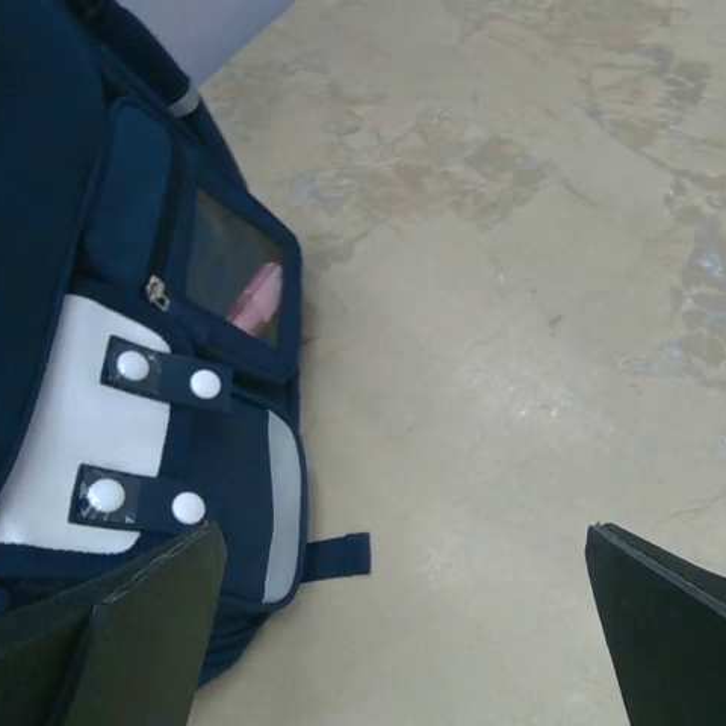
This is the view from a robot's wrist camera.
Input: Left of the end effector or right of it, where's the bag at (32,263)?
Output: Left.
Input: Depth to the bag at (32,263), please.
Output: 270 mm.
